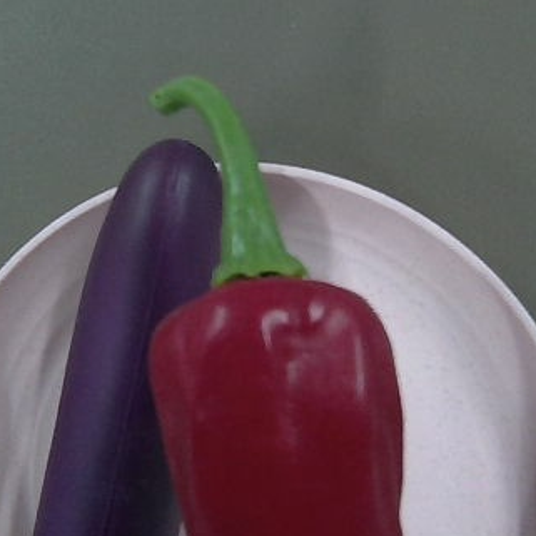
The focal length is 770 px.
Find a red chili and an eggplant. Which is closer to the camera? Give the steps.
Red chili: at (273, 369), depth ≈ 11.7 cm
Eggplant: at (106, 526), depth ≈ 19.7 cm
Comparison: 11.7 < 19.7
Closer: red chili
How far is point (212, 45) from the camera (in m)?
0.253
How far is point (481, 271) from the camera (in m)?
0.212
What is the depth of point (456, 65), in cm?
23.8
